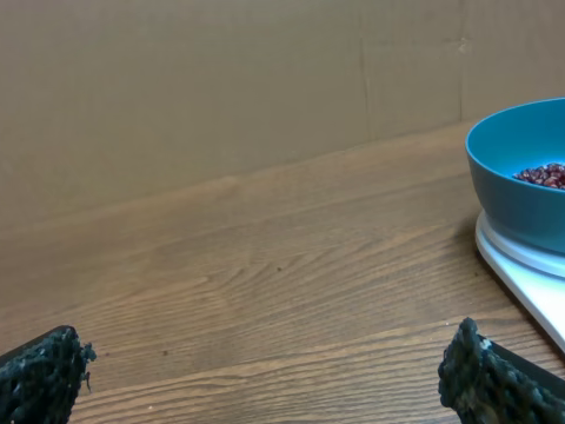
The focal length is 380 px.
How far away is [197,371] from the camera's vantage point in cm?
29.7

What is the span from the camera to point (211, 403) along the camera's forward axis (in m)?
0.271

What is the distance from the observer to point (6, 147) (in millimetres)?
566

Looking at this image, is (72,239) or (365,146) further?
(365,146)

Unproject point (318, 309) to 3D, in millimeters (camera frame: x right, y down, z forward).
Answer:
(30, 83, 328)

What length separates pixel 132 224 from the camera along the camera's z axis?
53.4 cm

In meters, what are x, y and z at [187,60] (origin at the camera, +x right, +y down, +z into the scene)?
(-0.134, -0.213, 0.534)

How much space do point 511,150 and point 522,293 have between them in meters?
0.146

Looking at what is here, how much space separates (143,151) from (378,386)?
484mm

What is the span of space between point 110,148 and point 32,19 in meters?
0.192

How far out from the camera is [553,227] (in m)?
0.254

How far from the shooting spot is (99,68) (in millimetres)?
527

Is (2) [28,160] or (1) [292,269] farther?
(2) [28,160]

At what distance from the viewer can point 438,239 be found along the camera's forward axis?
14.75 inches

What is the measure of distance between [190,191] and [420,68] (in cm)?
39.1

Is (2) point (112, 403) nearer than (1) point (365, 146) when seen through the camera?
Yes

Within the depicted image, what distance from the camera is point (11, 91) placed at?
0.529 m

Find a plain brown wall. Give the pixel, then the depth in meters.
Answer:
(187, 95), 0.557 meters
